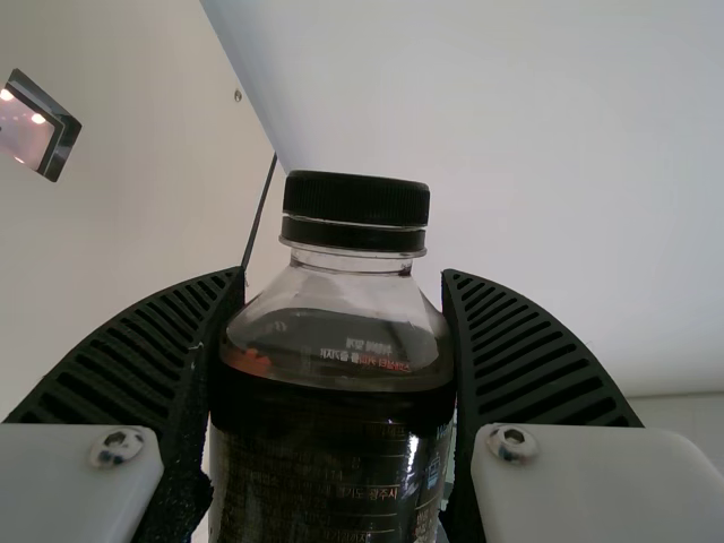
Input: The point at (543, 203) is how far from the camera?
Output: Close to 667 mm.
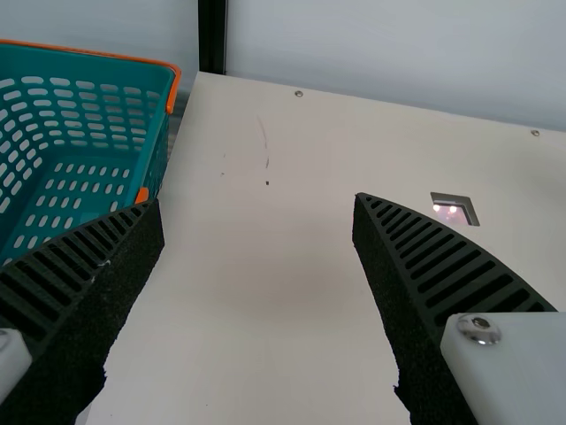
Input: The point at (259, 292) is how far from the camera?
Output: Close to 356 mm.
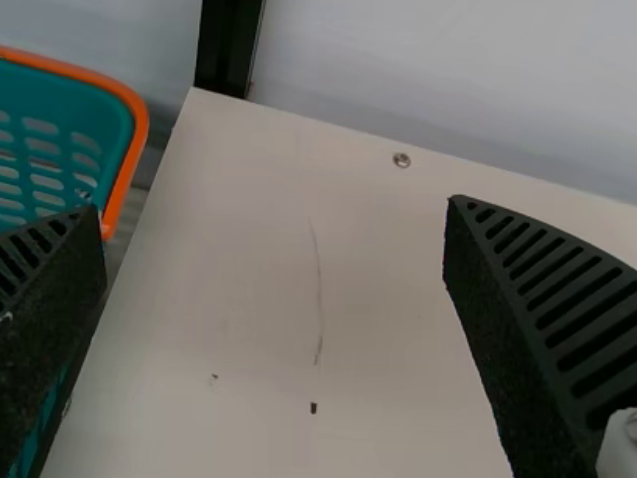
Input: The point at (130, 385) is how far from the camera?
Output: Close to 329 mm.
